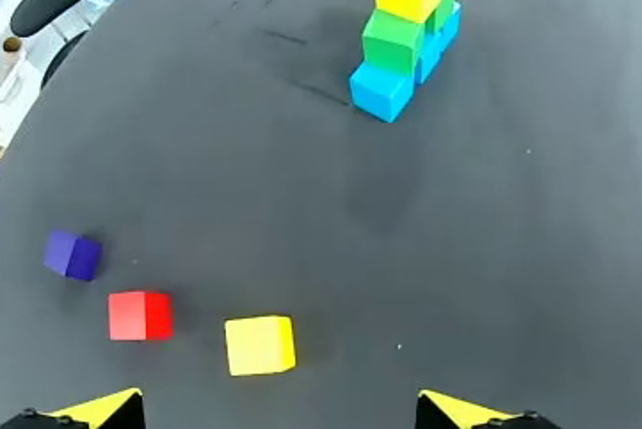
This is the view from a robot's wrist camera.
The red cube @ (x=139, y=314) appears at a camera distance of 0.22 m.
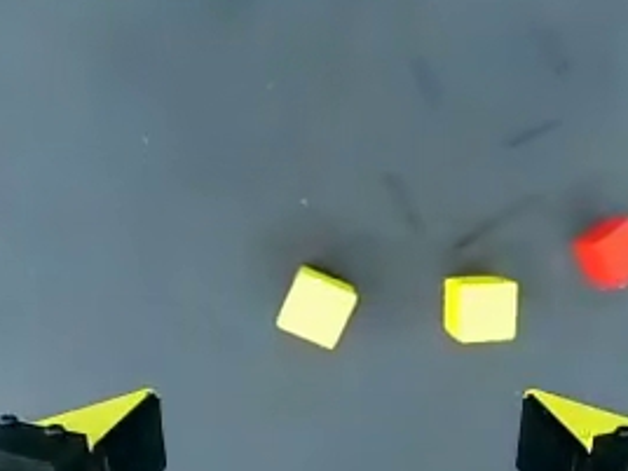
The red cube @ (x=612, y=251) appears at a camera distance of 0.25 m.
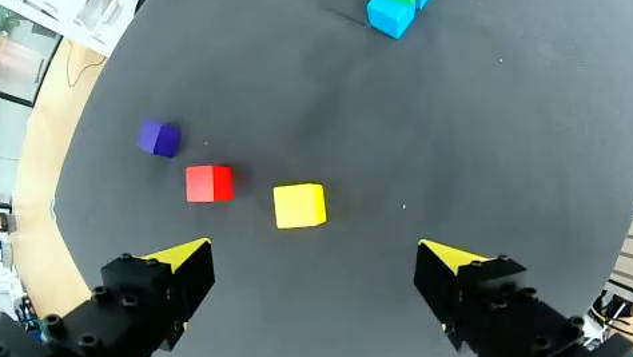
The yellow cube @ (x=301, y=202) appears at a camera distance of 0.19 m.
